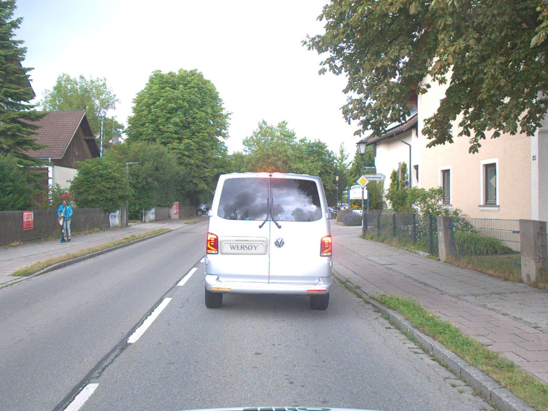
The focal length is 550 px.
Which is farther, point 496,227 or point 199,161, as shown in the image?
point 199,161

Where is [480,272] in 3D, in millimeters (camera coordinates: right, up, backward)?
(4431, -1359, -12012)

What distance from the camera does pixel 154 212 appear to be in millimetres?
43808

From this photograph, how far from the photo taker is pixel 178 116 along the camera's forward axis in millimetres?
53225

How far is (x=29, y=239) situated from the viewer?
18.9 m

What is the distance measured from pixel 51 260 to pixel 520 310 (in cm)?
1044

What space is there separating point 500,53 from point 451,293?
12.6 feet

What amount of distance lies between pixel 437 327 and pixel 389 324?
1.00 metres

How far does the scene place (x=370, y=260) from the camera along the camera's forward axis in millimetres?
15580

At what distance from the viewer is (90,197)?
27935 millimetres

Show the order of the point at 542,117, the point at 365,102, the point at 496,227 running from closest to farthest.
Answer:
1. the point at 365,102
2. the point at 542,117
3. the point at 496,227

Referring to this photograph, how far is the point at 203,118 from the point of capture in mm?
54489

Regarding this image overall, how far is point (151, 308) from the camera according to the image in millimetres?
8192

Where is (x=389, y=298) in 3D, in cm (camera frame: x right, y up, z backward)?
(175, -134, -842)

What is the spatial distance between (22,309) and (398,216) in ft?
54.5

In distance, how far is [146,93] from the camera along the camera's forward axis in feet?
187

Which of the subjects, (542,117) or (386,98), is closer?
(386,98)

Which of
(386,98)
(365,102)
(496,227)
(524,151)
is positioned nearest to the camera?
(386,98)

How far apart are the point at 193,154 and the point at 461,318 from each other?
156 ft

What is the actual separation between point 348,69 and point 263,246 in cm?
406

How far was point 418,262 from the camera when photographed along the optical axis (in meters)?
14.4

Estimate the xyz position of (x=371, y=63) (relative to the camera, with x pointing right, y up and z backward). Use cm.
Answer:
(158, 221, -903)

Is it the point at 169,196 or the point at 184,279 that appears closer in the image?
the point at 184,279
